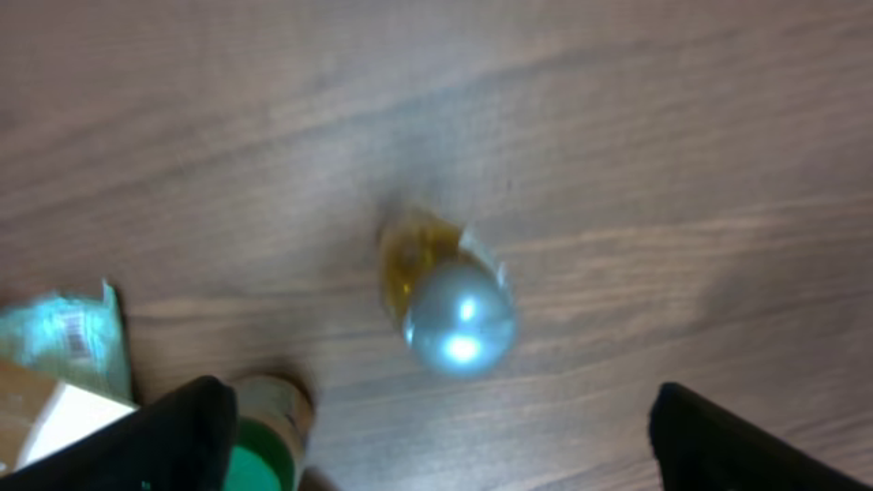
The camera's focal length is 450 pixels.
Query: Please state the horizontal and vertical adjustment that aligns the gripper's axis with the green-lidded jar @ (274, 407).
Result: Needs 3.5 in left and 4.6 in down to point at the green-lidded jar @ (274, 407).
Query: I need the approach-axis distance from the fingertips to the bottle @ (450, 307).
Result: Roughly 1.2 in.
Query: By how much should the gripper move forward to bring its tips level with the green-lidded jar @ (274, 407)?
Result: 4.3 in forward.
